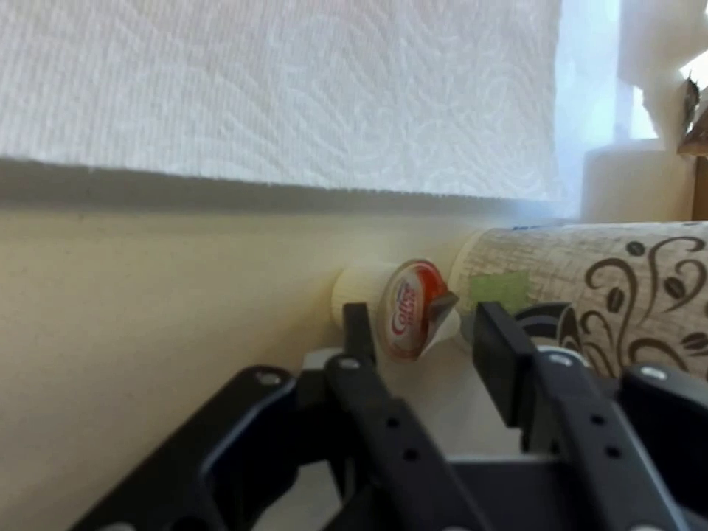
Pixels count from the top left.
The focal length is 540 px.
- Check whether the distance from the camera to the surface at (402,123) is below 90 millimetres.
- no
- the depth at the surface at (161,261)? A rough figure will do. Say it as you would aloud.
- one hundred forty-three millimetres
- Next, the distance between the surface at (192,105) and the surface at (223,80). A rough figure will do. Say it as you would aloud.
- thirteen millimetres
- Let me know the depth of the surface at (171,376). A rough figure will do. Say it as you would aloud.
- one hundred fifty millimetres
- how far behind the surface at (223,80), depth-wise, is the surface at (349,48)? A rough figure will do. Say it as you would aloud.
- thirty-four millimetres
